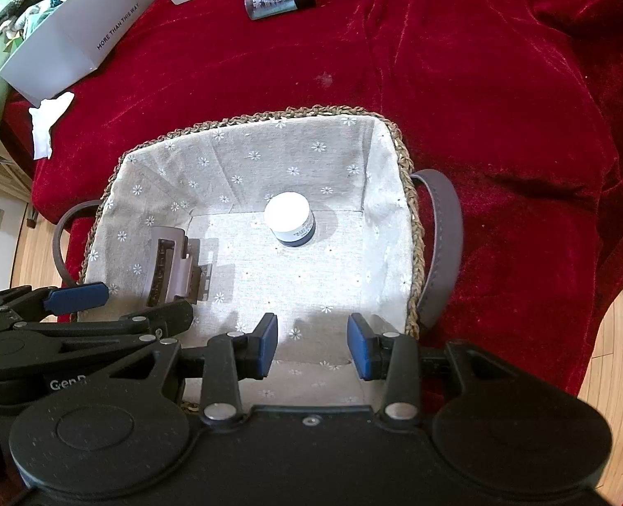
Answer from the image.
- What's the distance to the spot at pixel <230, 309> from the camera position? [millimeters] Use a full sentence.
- In this image, the depth of the spot at pixel <230, 309> is roughly 255 mm.
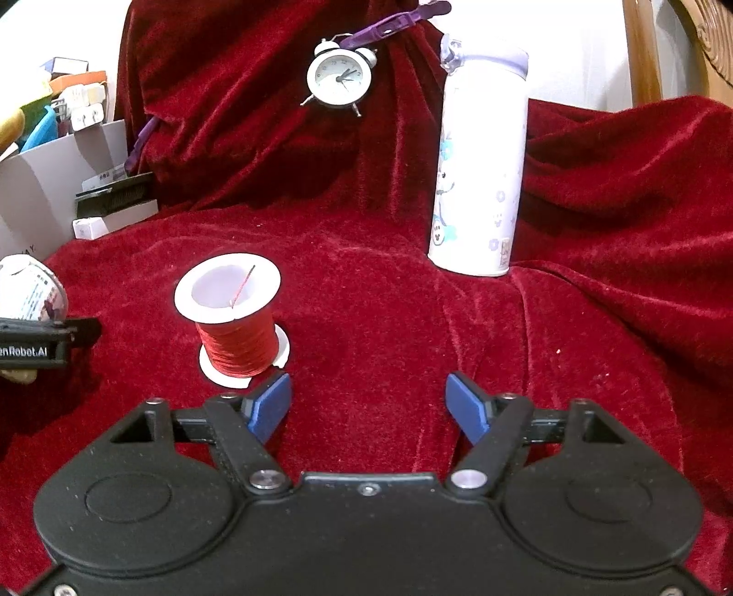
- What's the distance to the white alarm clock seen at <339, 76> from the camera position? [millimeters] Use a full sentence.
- In this image, the depth of the white alarm clock seen at <339, 76> is roughly 234 mm.
